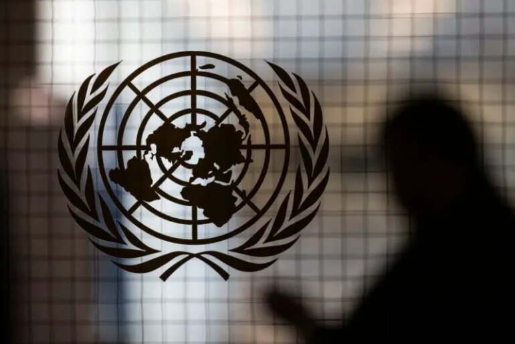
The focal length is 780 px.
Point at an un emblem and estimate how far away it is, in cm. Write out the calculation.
Pixel: (192, 164)
Endpoints: (60, 162), (325, 164)
Size in the image = √((325 − 60)² + (164 − 162)²) = 265 px
True size ≈ 39.2 cm
Depth = focal length × true size ÷ size in the image = 780 × 39.2 ÷ 265 = 115.4 cm
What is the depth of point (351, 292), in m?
1.16
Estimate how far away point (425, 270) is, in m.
1.15
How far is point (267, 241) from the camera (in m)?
1.16
